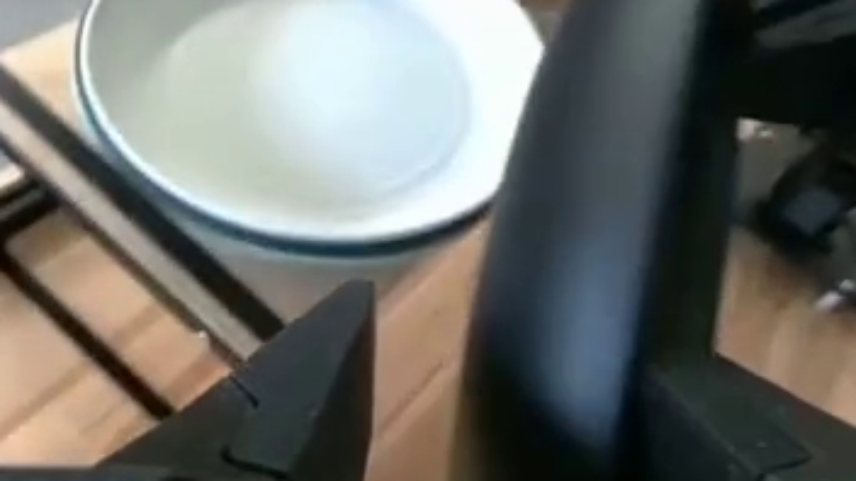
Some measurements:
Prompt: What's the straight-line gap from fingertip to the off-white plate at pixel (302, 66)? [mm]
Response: 269 mm.

